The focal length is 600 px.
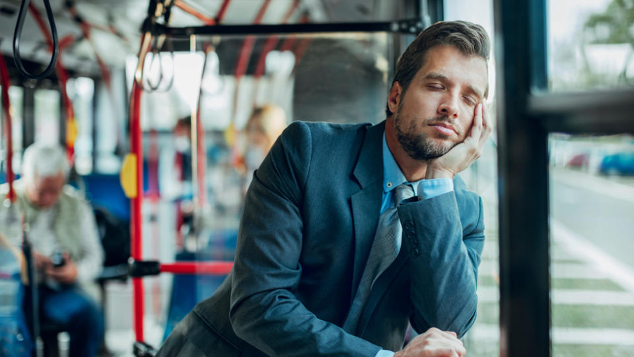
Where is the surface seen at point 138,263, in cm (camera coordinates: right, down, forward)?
(-64, 30, 214)

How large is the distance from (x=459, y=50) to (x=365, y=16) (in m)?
1.43

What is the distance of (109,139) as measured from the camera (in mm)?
5500

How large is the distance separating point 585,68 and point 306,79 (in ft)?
3.94

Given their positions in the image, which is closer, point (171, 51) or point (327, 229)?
point (327, 229)

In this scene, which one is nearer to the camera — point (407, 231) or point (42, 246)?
point (407, 231)

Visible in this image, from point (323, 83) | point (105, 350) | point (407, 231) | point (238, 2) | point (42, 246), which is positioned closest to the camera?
point (407, 231)

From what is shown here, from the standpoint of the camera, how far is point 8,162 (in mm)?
2803

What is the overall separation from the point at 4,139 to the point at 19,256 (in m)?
1.03

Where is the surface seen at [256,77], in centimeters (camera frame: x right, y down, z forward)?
(-30, -51, 298)

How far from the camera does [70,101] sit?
4.45 m

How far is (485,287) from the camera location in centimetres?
129

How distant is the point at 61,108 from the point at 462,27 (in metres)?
4.50

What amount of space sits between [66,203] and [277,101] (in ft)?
5.10

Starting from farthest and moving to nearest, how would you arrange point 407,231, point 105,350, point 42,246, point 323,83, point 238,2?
point 105,350 > point 42,246 > point 238,2 > point 323,83 > point 407,231

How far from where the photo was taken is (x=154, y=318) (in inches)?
187

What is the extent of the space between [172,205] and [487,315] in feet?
14.5

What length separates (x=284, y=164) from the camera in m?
1.18

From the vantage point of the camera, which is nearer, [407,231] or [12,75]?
[407,231]

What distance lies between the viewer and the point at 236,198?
335cm

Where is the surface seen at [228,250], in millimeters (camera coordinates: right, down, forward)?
(-382, 311, 2586)

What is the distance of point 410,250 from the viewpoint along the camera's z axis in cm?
108

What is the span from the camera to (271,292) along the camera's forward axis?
1.12 m
